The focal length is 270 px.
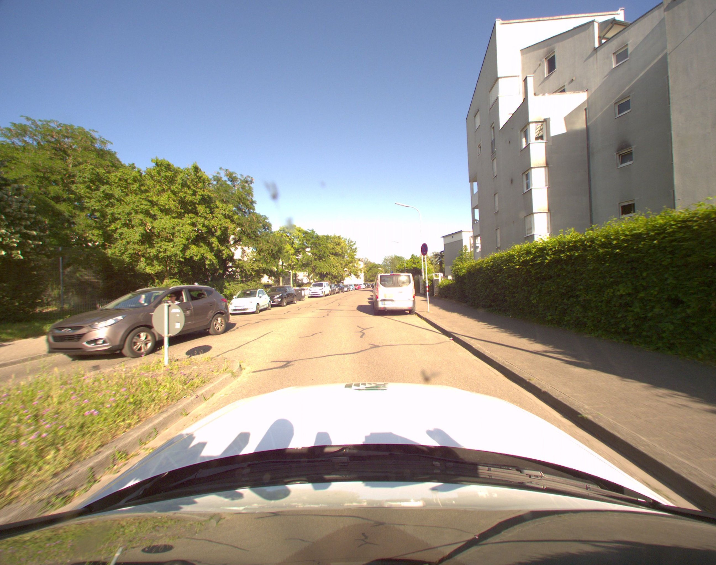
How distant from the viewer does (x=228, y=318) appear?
31.3 ft

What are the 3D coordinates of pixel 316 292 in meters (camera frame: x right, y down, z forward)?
(-5.71, 1.37, 32.57)

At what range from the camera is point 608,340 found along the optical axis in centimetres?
553

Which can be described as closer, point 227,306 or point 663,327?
point 663,327

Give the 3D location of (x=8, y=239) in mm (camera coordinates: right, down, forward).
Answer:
(-14144, -1621, 10692)

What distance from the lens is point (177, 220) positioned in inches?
616

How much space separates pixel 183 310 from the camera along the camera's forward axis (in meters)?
4.92

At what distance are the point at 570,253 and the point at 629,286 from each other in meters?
1.78

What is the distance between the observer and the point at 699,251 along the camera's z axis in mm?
4063

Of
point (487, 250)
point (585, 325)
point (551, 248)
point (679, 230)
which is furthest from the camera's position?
point (487, 250)

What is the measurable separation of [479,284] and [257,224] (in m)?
20.4

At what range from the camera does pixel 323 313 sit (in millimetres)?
13910

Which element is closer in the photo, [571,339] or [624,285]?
[624,285]

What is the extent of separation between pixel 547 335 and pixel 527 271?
2.85 meters

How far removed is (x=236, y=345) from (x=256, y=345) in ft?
1.72

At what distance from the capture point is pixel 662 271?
15.3 feet

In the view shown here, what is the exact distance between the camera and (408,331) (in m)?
8.37

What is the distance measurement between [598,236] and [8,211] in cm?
1768

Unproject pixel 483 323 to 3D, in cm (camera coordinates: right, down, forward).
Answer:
(379, 133, 845)

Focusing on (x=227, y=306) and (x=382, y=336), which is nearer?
(x=382, y=336)

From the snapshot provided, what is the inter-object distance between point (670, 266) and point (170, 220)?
20296 millimetres

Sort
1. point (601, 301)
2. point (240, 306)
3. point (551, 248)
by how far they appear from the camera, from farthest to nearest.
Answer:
point (240, 306) > point (551, 248) > point (601, 301)

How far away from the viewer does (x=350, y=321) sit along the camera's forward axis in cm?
1060
